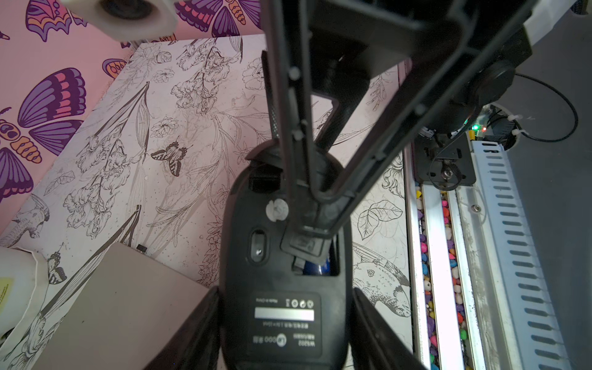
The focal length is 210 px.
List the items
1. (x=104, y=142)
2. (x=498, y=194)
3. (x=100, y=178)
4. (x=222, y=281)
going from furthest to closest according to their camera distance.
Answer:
1. (x=104, y=142)
2. (x=100, y=178)
3. (x=498, y=194)
4. (x=222, y=281)

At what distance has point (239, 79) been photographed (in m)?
0.47

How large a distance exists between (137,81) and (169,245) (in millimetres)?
444

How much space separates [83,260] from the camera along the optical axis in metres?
0.33

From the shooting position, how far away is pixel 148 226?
1.113 feet

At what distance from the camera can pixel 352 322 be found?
8.9 cm

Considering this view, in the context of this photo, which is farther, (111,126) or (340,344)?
(111,126)

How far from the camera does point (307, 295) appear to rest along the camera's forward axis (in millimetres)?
79

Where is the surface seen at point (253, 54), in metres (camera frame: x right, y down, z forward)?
(-0.079, -0.288, 0.503)

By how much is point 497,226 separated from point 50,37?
2.929 ft

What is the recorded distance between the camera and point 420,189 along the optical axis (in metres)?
0.30

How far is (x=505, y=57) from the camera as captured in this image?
20.8 centimetres

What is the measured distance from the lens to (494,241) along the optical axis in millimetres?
251

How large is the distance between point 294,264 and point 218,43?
62.9 centimetres

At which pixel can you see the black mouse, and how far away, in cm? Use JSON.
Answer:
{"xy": [285, 324], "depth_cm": 7.7}

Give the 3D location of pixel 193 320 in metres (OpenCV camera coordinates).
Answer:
(-0.031, 0.043, 0.069)

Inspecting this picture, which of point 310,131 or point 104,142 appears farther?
point 104,142

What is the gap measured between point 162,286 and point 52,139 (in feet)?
1.55
